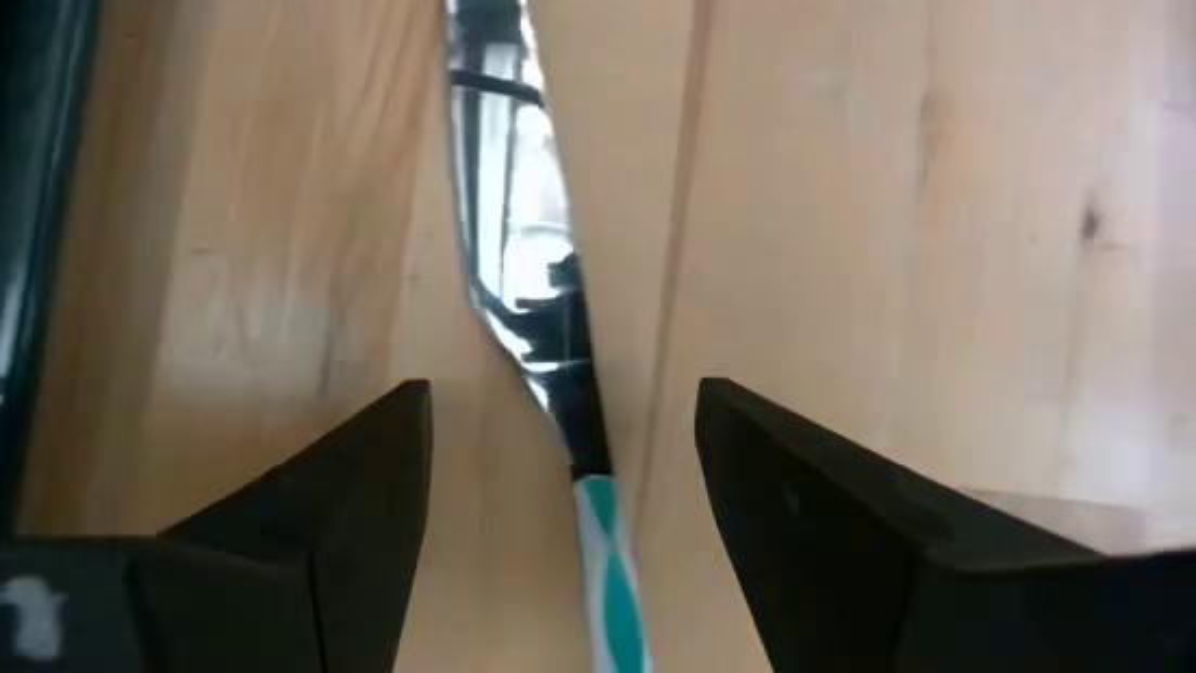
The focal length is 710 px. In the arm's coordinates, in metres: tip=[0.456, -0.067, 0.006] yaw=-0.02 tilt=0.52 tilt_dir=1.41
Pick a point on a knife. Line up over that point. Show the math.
Knife: pixel (515, 218)
Going straight down, the gripper lands at: (565, 411)
Gap right in the image ≈ -0.009 m
Gap up in the image ≈ 0.032 m
Image right, in the arm's axes = (cos(yaw), sin(yaw)) = (cos(-0.02), sin(-0.02)) = (1.000, -0.020)
Image up, in the arm's axes = (-sin(yaw), cos(yaw)) = (0.020, 1.000)
Move = gap right × image right + gap up × image up = -0.009 × (1.000, -0.020) + 0.032 × (0.020, 1.000) = (-0.008, 0.032) m
Goal = tip + move = (0.456, -0.067) + (-0.008, 0.032) = (0.448, -0.035) m
Distance to move = √((-0.008)² + 0.032²) = 0.033 m
Lined up already (within 0.02 m)? 0.033 ≥ 0.02, so no
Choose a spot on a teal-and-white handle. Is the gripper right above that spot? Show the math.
Teal-and-white handle: pixel (611, 565)
Going straight down, the gripper lands at: (565, 411)
Gap right in the image ≈ 0.007 m
Gap up in the image ≈ -0.025 m
Image right, in the arm's axes = (cos(yaw), sin(yaw)) = (cos(-0.02), sin(-0.02)) = (1.000, -0.020)
Image up, in the arm's axes = (-sin(yaw), cos(yaw)) = (0.020, 1.000)
Move = gap right × image right + gap up × image up = 0.007 × (1.000, -0.020) + (-0.025) × (0.020, 1.000) = (0.007, -0.025) m
Goal = tip + move = (0.456, -0.067) + (0.007, -0.025) = (0.463, -0.092) m
Distance to move = √(0.007² + (-0.025)²) = 0.026 m
Lined up (within 0.02 m)? 0.026 ≥ 0.02, so no
